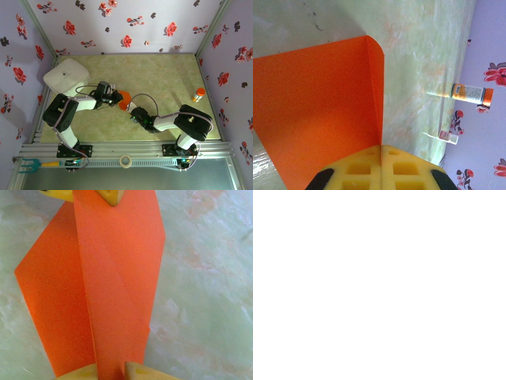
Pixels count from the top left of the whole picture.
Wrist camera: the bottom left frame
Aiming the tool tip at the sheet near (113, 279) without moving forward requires 0.0 centimeters right and 3.9 centimeters up.
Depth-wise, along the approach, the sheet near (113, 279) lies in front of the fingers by 2.7 centimeters.
